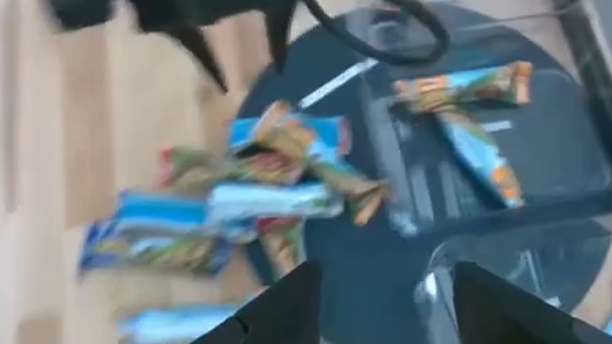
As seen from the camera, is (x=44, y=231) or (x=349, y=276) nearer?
(x=349, y=276)

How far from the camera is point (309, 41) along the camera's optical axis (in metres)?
0.485

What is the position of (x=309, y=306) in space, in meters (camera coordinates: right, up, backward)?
(0.001, -0.026, -0.083)

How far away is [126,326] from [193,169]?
0.489 ft

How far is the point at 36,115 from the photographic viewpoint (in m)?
0.470

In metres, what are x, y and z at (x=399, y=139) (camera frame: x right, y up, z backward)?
(0.093, 0.032, -0.437)

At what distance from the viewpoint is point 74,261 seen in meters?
0.416

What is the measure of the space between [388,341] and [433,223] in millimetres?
116

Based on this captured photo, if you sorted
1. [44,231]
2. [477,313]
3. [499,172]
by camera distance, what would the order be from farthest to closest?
[44,231], [499,172], [477,313]

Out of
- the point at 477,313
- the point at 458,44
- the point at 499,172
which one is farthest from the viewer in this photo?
the point at 458,44

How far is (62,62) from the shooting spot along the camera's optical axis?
492mm

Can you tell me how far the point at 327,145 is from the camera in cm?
40.2

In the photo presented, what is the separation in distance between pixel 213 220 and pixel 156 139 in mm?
118

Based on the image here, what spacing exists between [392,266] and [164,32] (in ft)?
0.863

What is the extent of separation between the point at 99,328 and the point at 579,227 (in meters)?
0.448

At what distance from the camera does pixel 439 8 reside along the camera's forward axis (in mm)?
491

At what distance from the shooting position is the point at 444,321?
1.232 feet

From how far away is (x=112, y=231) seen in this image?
403 millimetres

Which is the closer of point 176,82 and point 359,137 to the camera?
point 359,137

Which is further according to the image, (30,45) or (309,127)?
(30,45)

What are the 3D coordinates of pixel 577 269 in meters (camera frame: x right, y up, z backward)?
(0.251, -0.090, -0.383)

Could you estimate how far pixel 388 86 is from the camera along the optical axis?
0.459m

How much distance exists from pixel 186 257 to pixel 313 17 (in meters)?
0.279
